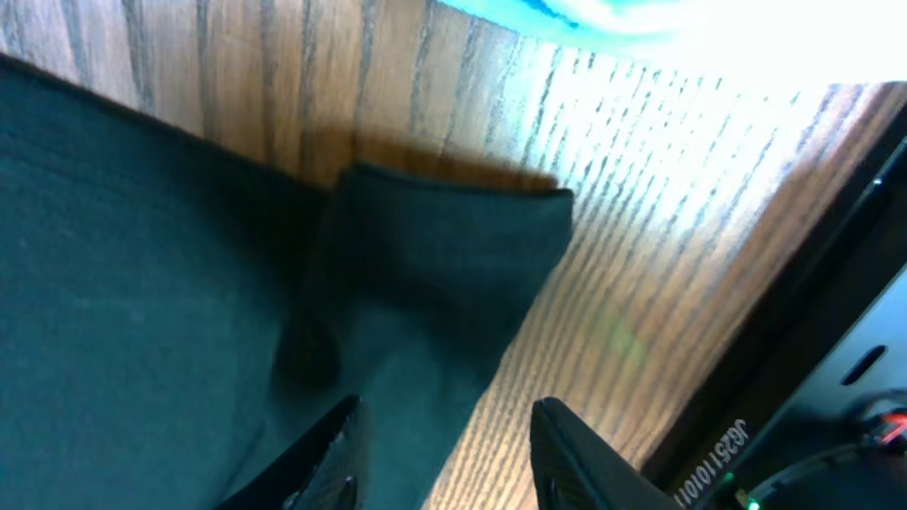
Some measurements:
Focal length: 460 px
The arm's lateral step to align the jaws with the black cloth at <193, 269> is 6.2 centimetres to the left.
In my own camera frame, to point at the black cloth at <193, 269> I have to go up.
